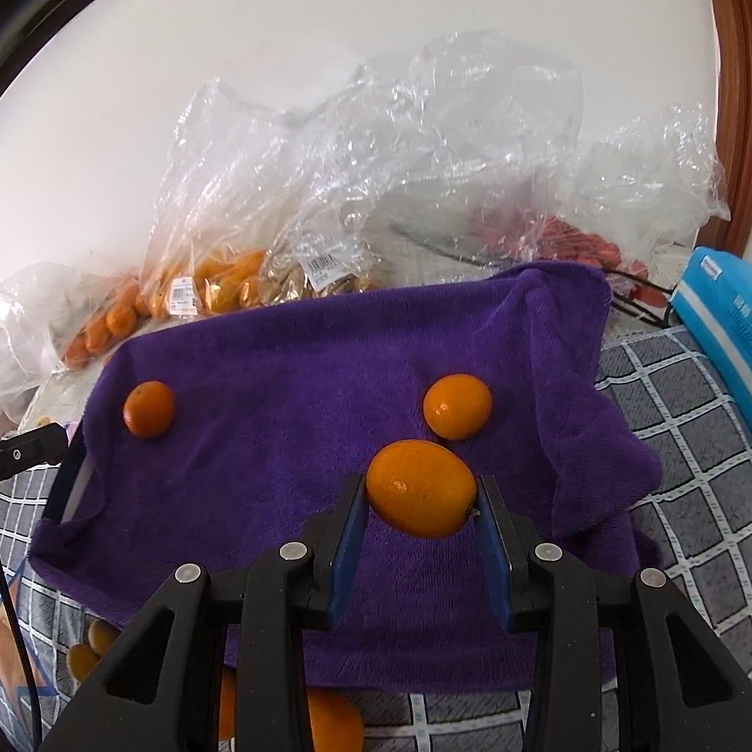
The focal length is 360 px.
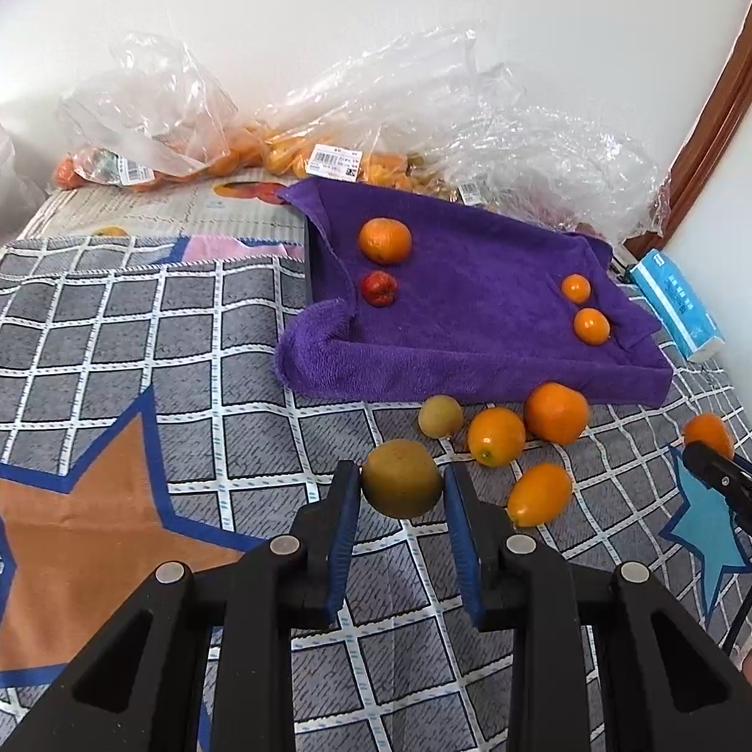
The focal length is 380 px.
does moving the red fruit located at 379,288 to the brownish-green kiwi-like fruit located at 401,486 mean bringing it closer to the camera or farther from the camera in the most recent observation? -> closer
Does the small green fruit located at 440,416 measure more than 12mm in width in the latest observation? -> yes
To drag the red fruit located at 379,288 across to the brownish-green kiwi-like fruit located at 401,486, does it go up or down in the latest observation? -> down
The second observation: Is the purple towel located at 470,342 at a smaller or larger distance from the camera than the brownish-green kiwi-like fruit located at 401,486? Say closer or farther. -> farther
